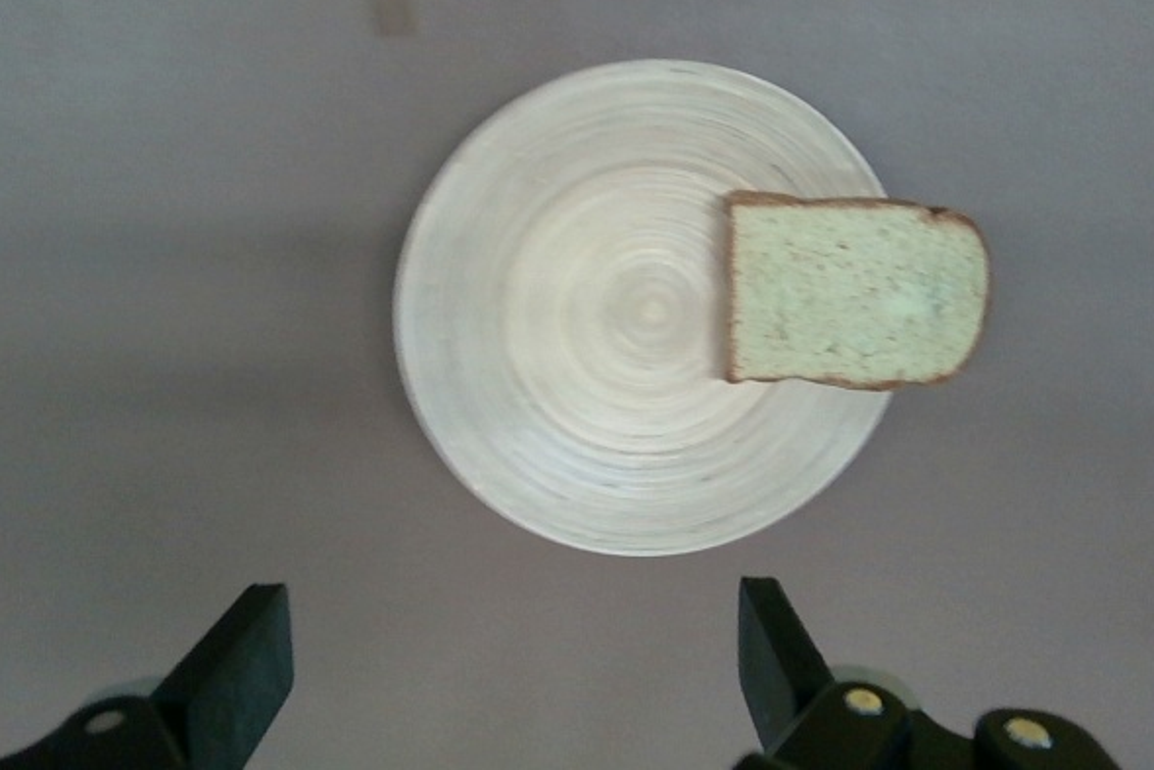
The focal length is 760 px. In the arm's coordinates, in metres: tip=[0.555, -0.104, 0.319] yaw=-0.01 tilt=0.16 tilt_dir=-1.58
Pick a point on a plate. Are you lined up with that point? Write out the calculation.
Plate: at (563, 279)
Spot straight below the gripper: (548, 285)
Offset right in the picture ≈ 0.009 m
Offset up in the picture ≈ 0.003 m
Picture right, in the arm's axes = (cos(yaw), sin(yaw)) = (cos(-0.01), sin(-0.01)) = (1.000, -0.010)
Picture up, in the arm's axes = (-sin(yaw), cos(yaw)) = (0.010, 1.000)
Move = offset right * picture right + offset up * picture up = 0.009 * (1.000, -0.010) + 0.003 * (0.010, 1.000) = (0.009, 0.003) m
Target = tip + move = (0.555, -0.104) + (0.009, 0.003) = (0.564, -0.101) m
Distance to move = sqrt(0.009^2 + 0.003^2) = 0.009 m
Lined up (within 0.02 m)? 0.009 < 0.02, so yes
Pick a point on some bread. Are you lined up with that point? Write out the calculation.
Bread: at (855, 290)
Spot straight below the gripper: (548, 285)
Offset right in the picture ≈ 0.174 m
Offset up in the picture ≈ 0.001 m
Picture right, in the arm's axes = (cos(yaw), sin(yaw)) = (cos(-0.01), sin(-0.01)) = (1.000, -0.010)
Picture up, in the arm's axes = (-sin(yaw), cos(yaw)) = (0.010, 1.000)
Move = offset right * picture right + offset up * picture up = 0.174 * (1.000, -0.010) + 0.001 * (0.010, 1.000) = (0.174, -0.001) m
Target = tip + move = (0.555, -0.104) + (0.174, -0.001) = (0.729, -0.105) m
Distance to move = sqrt(0.174^2 + (-0.001)^2) = 0.174 m
Lined up (within 0.02 m)? 0.174 >= 0.02, so no
